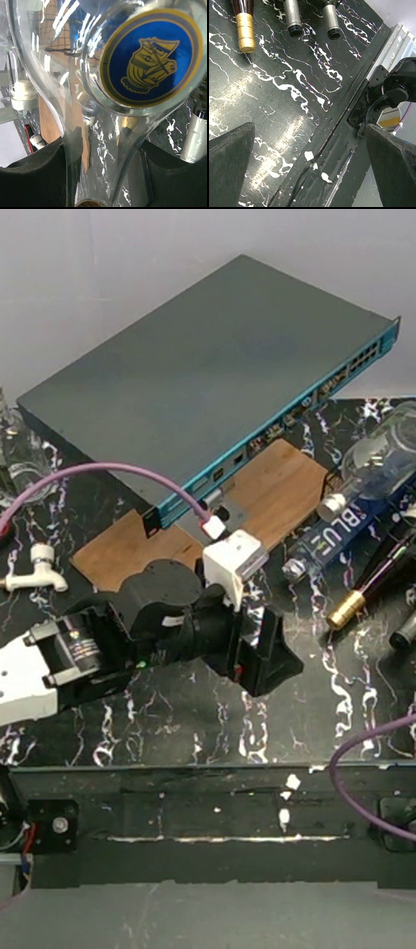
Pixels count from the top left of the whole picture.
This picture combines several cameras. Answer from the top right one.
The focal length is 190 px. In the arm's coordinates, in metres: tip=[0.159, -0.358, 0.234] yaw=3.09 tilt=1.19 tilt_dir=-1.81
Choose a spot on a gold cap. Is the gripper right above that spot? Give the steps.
Gold cap: pixel (246, 30)
Spot straight below the gripper: (259, 143)
Gap right in the image ≈ -0.048 m
Gap up in the image ≈ 0.187 m
Image right, in the arm's axes = (cos(yaw), sin(yaw)) = (cos(3.09), sin(3.09)) = (-0.999, 0.052)
Image up, in the arm's axes = (-sin(yaw), cos(yaw)) = (-0.052, -0.999)
Move = gap right × image right + gap up × image up = -0.048 × (-0.999, 0.052) + 0.187 × (-0.052, -0.999) = (0.038, -0.189) m
New position = tip + move = (0.159, -0.358) + (0.038, -0.189) = (0.197, -0.547) m
Distance to move = √(0.038² + (-0.189)²) = 0.193 m
Lined up (within 0.02 m)? 0.193 ≥ 0.02, so no
